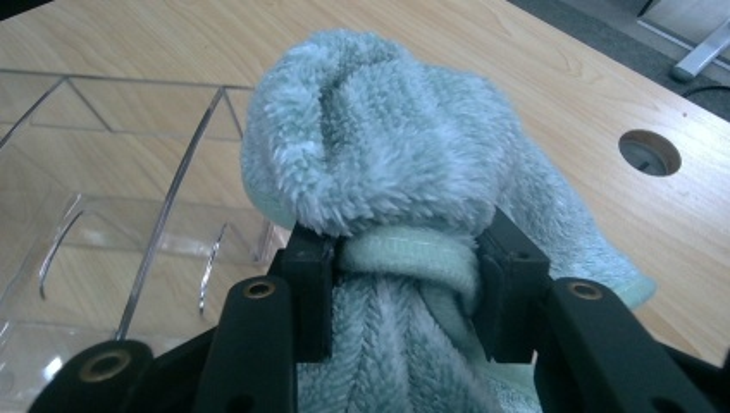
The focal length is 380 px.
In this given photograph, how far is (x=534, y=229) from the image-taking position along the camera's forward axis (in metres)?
0.128

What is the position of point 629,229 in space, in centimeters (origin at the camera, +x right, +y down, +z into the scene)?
(20.1, 1.8, 28.2)

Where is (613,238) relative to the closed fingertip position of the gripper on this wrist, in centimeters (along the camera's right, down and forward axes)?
(17.8, 1.8, 16.5)

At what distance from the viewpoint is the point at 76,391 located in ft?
0.165

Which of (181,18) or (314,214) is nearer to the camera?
(314,214)

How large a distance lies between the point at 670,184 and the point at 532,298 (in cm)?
31.4

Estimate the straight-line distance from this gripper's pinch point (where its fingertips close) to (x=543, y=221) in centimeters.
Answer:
5.4

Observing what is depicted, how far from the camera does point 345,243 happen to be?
8.7 centimetres

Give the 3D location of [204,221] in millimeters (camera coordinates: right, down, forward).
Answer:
(-120, 11, 280)

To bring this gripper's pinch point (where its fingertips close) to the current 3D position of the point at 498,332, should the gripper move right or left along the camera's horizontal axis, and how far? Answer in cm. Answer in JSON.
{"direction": "right", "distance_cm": 1.9}

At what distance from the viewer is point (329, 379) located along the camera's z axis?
3.24 inches

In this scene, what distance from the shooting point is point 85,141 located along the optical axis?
12.42 inches

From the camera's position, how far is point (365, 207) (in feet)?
0.273

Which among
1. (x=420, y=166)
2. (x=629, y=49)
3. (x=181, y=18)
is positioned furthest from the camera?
(x=629, y=49)

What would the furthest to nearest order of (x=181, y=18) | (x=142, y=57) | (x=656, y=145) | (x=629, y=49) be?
(x=629, y=49) → (x=181, y=18) → (x=142, y=57) → (x=656, y=145)

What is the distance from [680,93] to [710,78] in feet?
0.535

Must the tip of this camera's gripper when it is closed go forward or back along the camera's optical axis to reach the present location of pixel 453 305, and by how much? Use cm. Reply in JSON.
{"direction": "back", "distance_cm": 2.6}

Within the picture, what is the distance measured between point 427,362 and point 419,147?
0.163 feet

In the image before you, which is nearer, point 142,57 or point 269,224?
point 269,224

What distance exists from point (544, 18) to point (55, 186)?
161.5cm

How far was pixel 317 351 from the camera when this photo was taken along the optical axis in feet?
0.261

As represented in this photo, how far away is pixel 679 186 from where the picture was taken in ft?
0.988

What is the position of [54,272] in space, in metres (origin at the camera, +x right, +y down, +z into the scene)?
(-0.217, 0.047, 0.259)

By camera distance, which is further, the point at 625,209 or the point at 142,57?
the point at 142,57

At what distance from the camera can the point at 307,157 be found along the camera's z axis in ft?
0.293

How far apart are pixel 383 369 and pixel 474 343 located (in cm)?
2.3

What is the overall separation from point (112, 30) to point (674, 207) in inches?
21.54
